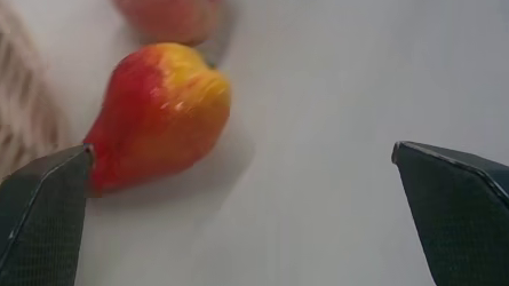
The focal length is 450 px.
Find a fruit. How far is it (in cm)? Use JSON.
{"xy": [164, 116], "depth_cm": 17.4}
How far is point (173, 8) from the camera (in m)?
0.216
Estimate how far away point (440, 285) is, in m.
0.084
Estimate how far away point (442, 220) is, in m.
0.084
